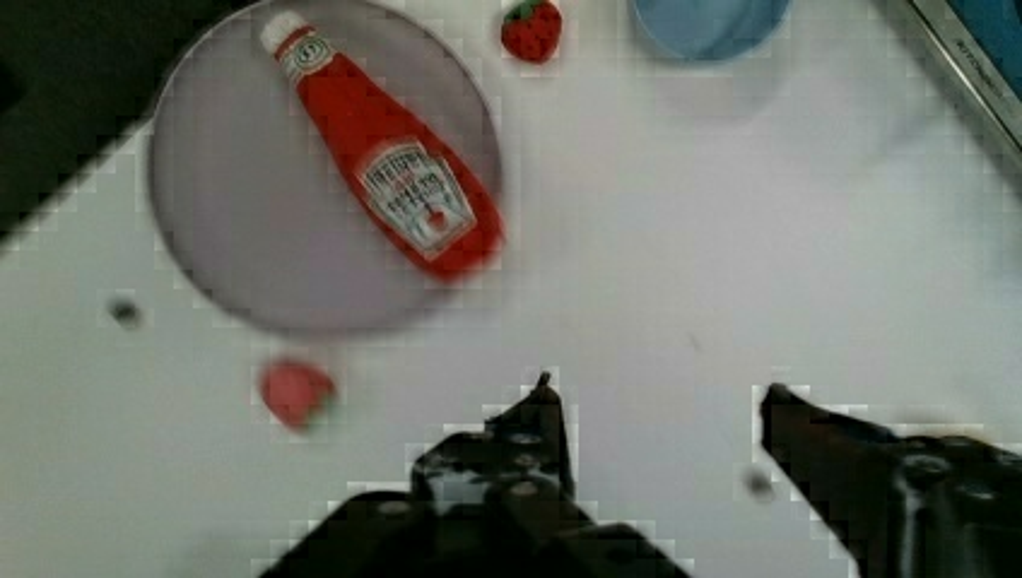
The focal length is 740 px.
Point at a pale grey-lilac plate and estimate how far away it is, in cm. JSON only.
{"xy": [222, 258], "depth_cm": 52.9}
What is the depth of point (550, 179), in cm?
54.0
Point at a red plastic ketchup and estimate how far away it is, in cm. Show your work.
Position in the image: (384, 167)
Edge pixels: (264, 37), (485, 259)
Span in pixels = √((485 - 264)² + (259 - 37)²) = 313 px
Physical span ≈ 21.2 cm
Depth = focal length × physical span / span in pixels = 740 × 21.2 / 313 = 50.1 cm
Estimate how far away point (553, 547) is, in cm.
8.7
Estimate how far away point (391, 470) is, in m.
0.545
